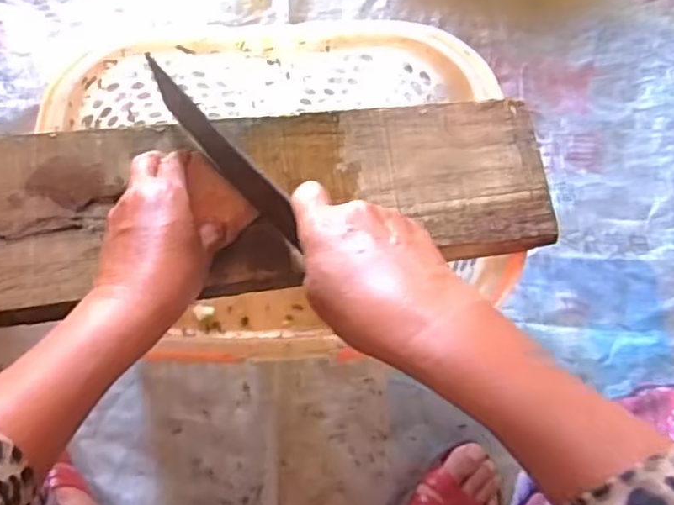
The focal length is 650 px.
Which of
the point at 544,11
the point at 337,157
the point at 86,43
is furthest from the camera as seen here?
the point at 544,11

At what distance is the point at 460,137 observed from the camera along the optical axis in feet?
1.795

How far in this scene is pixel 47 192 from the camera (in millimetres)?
491

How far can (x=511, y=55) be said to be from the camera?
833mm

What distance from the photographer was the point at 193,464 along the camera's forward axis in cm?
70.3

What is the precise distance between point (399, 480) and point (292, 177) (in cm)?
38.5

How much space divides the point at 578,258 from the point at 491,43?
0.941 feet

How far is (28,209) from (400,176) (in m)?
0.300

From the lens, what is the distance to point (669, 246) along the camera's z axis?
2.739 ft

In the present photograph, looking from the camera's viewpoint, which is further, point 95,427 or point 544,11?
point 544,11

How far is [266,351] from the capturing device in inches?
20.92

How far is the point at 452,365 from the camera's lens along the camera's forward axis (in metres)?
0.324

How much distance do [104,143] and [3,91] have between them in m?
0.326

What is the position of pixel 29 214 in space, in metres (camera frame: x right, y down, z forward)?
(-0.243, -0.030, 0.487)

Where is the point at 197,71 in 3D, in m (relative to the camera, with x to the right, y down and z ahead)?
(-0.143, -0.186, 0.631)

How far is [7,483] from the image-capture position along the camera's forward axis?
30.0 centimetres

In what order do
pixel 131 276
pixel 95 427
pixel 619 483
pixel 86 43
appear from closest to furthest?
1. pixel 619 483
2. pixel 131 276
3. pixel 95 427
4. pixel 86 43

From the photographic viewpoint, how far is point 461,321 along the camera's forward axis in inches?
13.17

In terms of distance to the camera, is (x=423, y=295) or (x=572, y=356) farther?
(x=572, y=356)

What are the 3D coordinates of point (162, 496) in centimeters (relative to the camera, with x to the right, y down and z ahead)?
(-18.4, 24.9, 69.3)

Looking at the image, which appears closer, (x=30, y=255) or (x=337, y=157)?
(x=30, y=255)

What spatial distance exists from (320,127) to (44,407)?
0.310m

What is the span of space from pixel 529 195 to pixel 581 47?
418 millimetres
